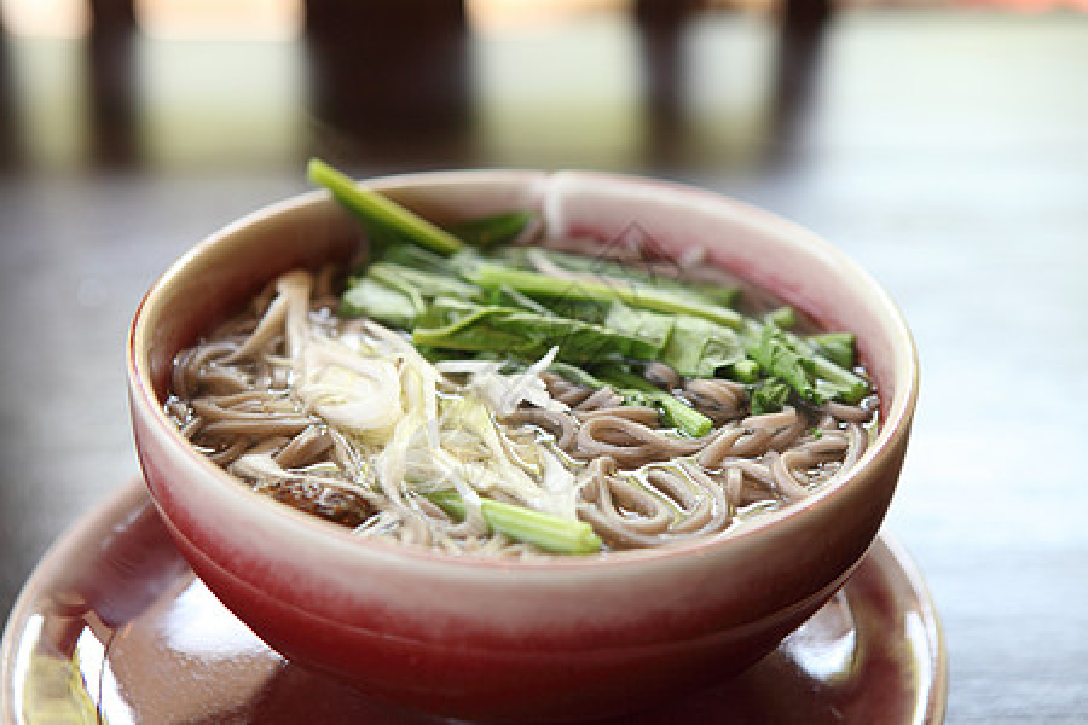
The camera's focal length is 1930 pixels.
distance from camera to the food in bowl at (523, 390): 43.4 cm
